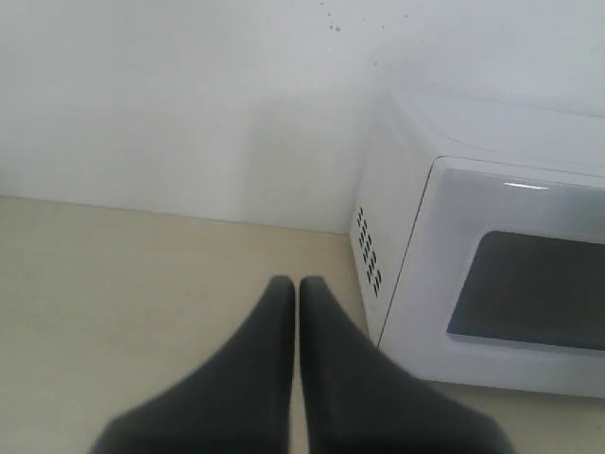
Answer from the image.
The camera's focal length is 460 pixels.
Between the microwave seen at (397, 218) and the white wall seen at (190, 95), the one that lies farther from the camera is the white wall.
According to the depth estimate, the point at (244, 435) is 5.1 centimeters from the camera.
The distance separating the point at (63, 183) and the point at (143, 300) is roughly 26.9 centimeters.
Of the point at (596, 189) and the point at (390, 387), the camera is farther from the point at (596, 189).
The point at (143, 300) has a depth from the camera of 54.7 centimeters.
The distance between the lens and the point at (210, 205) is 71.4 centimeters.
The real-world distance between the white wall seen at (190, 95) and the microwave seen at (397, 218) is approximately 33.9 centimeters.
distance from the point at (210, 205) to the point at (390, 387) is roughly 66.7 centimeters
